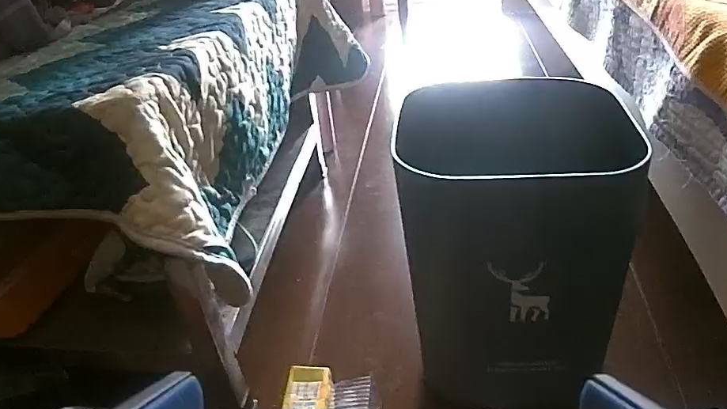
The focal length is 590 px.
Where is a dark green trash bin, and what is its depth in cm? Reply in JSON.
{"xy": [523, 179], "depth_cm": 42.8}
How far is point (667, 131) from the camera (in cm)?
52.9
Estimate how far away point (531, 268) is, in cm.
47.7
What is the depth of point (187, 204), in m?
0.401
